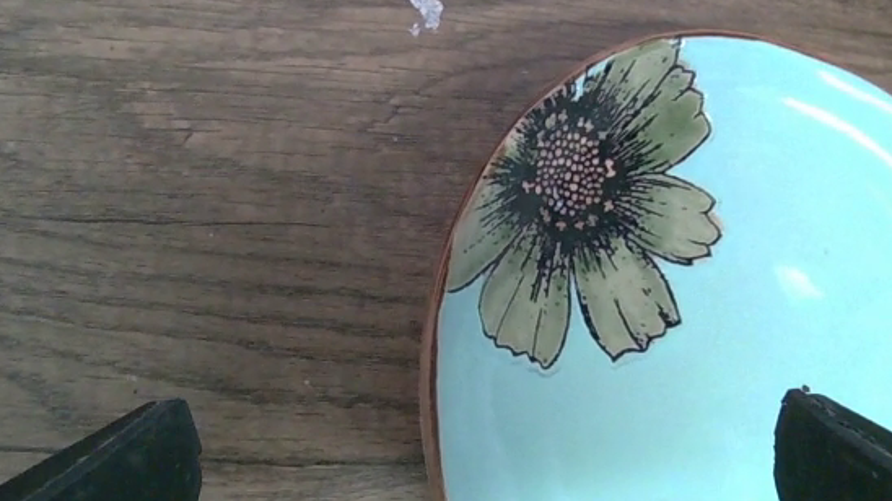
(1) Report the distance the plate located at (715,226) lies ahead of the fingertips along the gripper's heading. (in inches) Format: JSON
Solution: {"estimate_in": 3.9}
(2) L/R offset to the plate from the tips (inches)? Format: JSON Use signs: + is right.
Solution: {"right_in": 2.7}
